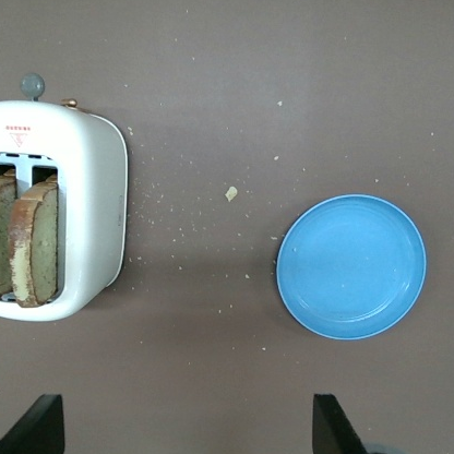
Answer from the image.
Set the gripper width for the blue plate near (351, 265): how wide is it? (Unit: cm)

Around 20.0 centimeters across.

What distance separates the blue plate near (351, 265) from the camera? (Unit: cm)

The depth is 57.6 centimeters.

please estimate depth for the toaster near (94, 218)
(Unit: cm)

Roughly 43.2 centimeters from the viewpoint.

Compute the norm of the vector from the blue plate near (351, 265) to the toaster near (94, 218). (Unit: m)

Approximately 0.346 meters.

